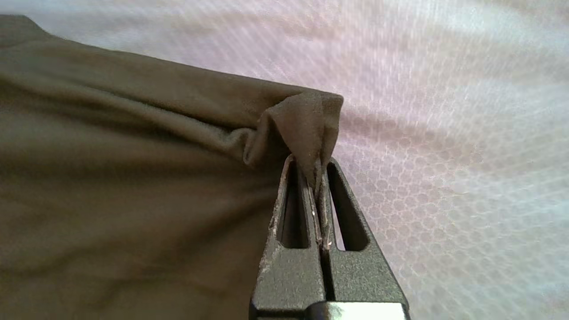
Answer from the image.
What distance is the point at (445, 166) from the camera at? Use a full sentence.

The point at (445, 166) has a depth from the camera of 16.7 centimeters.

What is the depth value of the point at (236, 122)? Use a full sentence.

The camera's distance to the point at (236, 122) comes out to 15.7 centimeters.

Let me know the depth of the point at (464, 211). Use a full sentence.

The image puts the point at (464, 211) at a depth of 15.8 centimeters.

